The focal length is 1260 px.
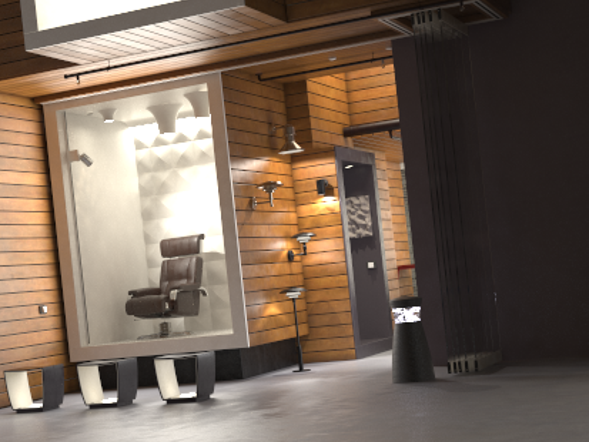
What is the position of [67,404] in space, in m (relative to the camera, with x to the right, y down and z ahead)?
(-2.10, 1.69, 11.49)

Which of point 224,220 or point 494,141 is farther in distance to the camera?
point 224,220

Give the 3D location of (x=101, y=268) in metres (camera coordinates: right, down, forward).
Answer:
(-2.07, 0.51, 13.46)

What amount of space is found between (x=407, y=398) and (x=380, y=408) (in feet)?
1.76

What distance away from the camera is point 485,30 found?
11552 mm

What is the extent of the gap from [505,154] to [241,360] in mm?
3233

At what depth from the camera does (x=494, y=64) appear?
11.5m

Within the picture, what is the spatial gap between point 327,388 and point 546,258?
239 cm

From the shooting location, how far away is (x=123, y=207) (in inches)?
554

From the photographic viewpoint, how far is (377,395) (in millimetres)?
9399

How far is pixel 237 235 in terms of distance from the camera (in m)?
12.3

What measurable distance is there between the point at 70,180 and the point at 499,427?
283 inches

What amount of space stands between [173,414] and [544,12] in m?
4.88

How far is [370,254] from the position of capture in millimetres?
14907

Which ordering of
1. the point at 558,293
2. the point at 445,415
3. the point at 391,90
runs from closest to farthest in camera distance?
the point at 445,415 → the point at 558,293 → the point at 391,90

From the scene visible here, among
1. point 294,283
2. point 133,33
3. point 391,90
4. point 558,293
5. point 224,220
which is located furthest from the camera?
point 391,90

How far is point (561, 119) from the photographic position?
11.3 metres

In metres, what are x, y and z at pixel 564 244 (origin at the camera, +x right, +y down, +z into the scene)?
(2.35, 0.21, 11.29)

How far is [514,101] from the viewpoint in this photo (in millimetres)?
11455

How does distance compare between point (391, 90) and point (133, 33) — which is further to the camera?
point (391, 90)

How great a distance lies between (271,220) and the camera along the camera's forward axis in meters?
13.1

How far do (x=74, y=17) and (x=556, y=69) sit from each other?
4.24 m
